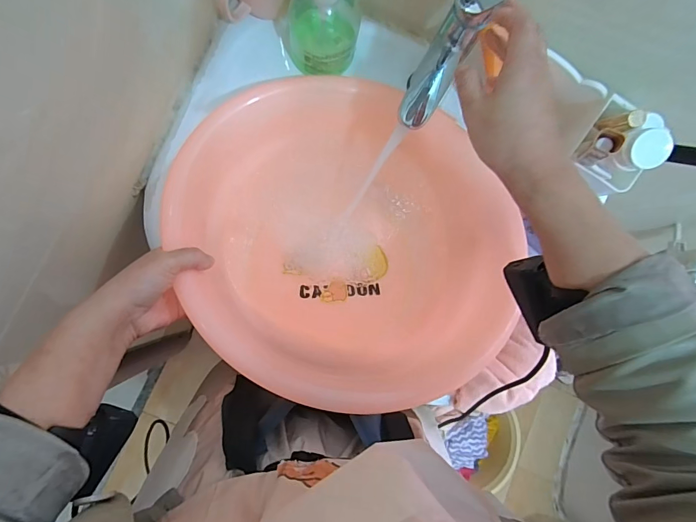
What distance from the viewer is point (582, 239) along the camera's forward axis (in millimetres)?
264

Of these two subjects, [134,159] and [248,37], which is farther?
[248,37]

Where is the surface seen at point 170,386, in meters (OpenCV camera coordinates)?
(-0.544, 0.383, 1.174)

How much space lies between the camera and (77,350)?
0.964ft

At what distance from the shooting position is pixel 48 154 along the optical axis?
31.8cm

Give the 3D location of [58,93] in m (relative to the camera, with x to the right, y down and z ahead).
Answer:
(-0.234, -0.135, 0.306)

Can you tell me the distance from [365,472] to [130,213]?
44.5 cm

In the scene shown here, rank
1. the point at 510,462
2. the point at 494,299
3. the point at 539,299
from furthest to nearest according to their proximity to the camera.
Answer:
the point at 510,462 → the point at 494,299 → the point at 539,299

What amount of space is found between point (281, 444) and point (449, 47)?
1.429 ft

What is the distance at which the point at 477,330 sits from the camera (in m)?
0.44

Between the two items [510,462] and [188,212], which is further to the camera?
[510,462]

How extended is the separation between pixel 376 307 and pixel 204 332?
0.816 ft

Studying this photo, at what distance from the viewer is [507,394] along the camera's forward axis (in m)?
0.50

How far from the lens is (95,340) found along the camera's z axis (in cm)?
30.5

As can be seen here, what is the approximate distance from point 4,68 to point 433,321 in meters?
0.46

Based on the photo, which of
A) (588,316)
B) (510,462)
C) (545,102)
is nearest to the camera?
(588,316)

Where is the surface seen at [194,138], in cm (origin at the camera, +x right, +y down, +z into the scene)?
(-16.7, -13.3, 41.7)

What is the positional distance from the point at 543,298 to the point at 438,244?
0.786ft

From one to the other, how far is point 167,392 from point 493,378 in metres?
1.03

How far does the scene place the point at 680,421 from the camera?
22.3 centimetres

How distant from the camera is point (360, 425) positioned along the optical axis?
0.38 m

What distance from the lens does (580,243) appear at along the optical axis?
0.872 ft
